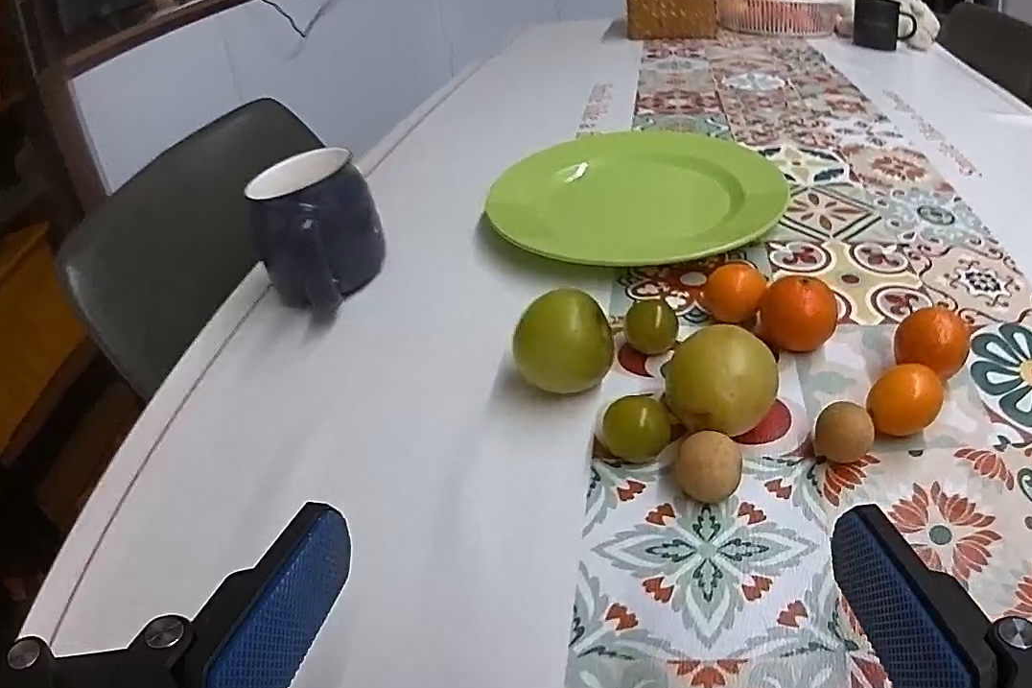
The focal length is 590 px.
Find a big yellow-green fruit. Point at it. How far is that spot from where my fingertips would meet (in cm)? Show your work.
Where the fingertips would meet: at (590, 495), depth ≈ 13.1 cm
Big yellow-green fruit: at (562, 341), depth ≈ 26.1 cm
Ahead = object depth - fingertip depth = 26.1 - 13.1 = 13.0 cm
Right of the fingertips ≈ -1.2 cm
Down from the fingertips ≈ -3.5 cm
Distance = √(ahead² + right² + down²) = √(13.0² + (-1.2)² + (-3.5)²) = 13.5 cm
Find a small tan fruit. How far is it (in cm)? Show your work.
Location: (706, 470)
Edge pixels: (702, 502), (715, 432)
Apparent span = √((715 - 702)² + (502 - 432)²) = 71 px
Real span ≈ 2.8 cm
Depth = focal length · real span / apparent span = 590 · 2.8 / 71 = 23.3 cm
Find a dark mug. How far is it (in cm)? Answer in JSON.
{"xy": [317, 232], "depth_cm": 32.2}
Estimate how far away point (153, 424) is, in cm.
29.4
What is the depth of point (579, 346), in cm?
26.3
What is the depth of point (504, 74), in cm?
82.3
